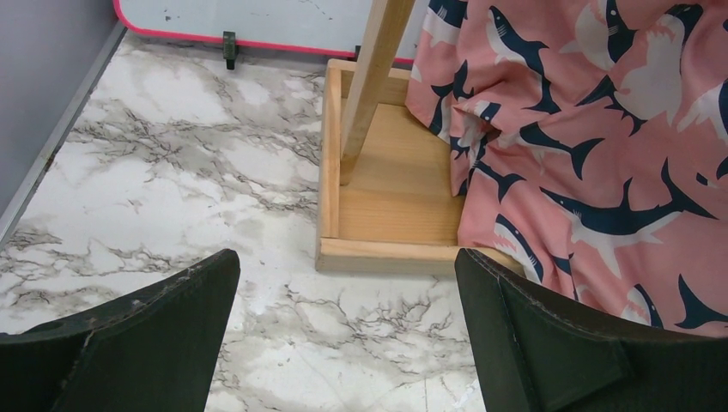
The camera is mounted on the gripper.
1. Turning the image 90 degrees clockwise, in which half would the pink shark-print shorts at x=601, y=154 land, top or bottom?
bottom
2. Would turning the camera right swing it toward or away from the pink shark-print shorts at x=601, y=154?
toward
